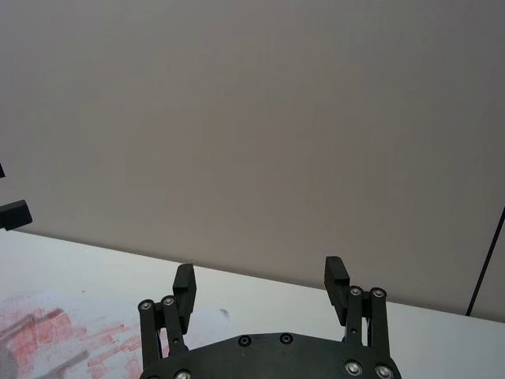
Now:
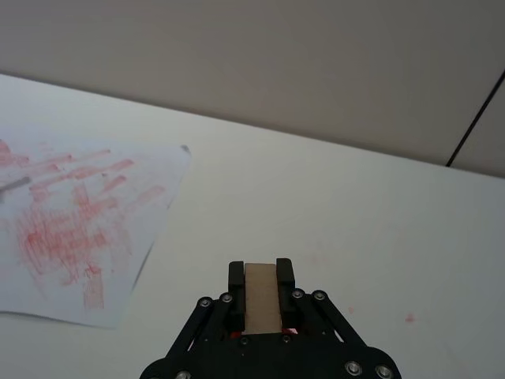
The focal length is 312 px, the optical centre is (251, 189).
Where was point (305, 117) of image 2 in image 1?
hidden
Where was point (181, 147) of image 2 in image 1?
[221, 311]
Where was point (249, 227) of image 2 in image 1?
out of view
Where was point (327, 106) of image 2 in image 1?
[346, 265]
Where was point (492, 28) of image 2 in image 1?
[472, 209]
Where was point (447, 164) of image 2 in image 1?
[467, 313]
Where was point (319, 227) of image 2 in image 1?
out of view
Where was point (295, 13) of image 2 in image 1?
[312, 199]
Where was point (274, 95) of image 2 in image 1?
[298, 256]
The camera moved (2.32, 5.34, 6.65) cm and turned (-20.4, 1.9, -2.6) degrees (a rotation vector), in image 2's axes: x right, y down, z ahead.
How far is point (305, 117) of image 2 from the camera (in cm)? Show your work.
In image 1: hidden, so can't triangulate
Depth ≈ 38.7 cm
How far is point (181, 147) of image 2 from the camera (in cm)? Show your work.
In image 1: (221, 311)
Lens distortion: small
Without the rotation = (221, 311) rotated by (20.4, -1.9, 2.6) degrees = (210, 193)
Shift in y = 193 − 147 = 46 px
Pixels from centre = 193 − 189 = 4 px
Depth = (focal length × move down − pixels from centre × move ahead) ÷ shift = (312 × 5.34 − 4 × 6.65) ÷ 46 = (1666.08 − 26.6) ÷ 46 = 1639.48 ÷ 46 = 35.6 cm
